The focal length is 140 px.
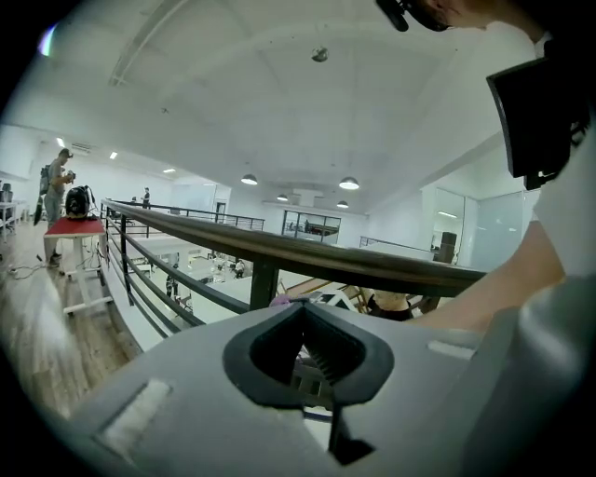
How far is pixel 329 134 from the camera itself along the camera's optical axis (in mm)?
3268

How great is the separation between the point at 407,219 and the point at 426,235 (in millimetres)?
776

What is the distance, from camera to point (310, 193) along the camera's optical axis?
621.4 centimetres

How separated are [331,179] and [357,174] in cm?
121.2

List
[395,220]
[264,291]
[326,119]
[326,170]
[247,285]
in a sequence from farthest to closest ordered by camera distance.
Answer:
1. [326,170]
2. [395,220]
3. [326,119]
4. [247,285]
5. [264,291]

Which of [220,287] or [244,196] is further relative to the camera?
[244,196]

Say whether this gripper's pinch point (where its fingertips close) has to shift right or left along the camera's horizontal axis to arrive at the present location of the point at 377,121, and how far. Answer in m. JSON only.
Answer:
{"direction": "right", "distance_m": 1.731}

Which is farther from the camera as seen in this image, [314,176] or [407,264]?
[314,176]

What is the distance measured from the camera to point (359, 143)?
3289 mm

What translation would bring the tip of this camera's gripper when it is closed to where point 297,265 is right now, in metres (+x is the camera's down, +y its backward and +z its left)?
(0.017, -0.202, 0.012)

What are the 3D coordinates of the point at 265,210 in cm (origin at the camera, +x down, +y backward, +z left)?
(-153.4, -851.7, 205.9)

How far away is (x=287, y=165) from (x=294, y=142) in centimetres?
157.6

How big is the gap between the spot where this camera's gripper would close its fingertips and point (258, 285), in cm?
26.4

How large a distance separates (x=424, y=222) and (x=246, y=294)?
3.543m

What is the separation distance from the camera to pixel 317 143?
3.717 metres

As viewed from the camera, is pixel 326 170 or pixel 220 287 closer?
pixel 220 287

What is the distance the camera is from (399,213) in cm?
338.7

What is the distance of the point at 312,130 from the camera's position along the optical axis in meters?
3.230

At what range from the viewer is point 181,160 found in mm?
2976

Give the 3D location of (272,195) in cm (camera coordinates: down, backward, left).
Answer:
(-235.5, -810.9, 158.7)

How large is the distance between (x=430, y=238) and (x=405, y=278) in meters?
3.028

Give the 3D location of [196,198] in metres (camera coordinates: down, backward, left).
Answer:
(-1.740, -5.851, 4.942)

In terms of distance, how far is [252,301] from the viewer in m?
0.343

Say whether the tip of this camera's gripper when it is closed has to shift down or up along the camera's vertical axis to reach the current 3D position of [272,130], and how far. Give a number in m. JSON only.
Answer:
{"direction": "up", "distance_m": 2.983}

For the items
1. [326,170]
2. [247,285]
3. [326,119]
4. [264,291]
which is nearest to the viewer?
[264,291]

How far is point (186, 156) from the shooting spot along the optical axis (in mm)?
3064

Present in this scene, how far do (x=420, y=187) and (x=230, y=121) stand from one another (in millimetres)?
4831
